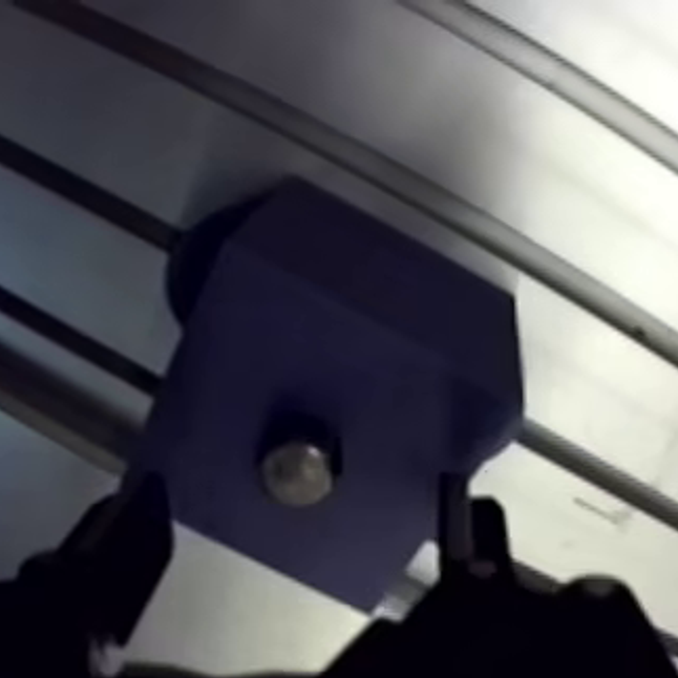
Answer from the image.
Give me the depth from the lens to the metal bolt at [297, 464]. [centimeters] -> From the viewpoint of this photo, the metal bolt at [297, 464] is 17.4 centimeters away.
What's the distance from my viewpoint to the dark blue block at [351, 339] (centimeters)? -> The dark blue block at [351, 339] is at a depth of 17.0 centimeters.
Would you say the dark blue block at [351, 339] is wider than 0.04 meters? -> Yes.
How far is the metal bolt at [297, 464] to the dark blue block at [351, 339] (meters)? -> The straight-line distance between the metal bolt at [297, 464] and the dark blue block at [351, 339] is 0.030 meters.
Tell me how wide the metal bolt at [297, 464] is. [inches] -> To fit around the metal bolt at [297, 464], the fingers should spread 0.6 inches.
